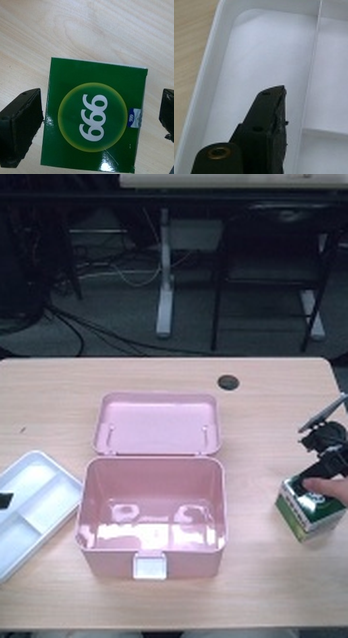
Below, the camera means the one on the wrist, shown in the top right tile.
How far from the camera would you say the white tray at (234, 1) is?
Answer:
The white tray at (234, 1) sits about 236 mm away.
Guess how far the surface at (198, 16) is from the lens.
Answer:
About 255 mm from the camera.
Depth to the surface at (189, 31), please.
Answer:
It's 251 mm away.
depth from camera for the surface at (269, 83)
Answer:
Roughly 224 mm from the viewpoint.
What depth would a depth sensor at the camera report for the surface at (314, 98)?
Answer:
Around 215 mm.
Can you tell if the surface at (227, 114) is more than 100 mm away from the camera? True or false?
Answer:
true
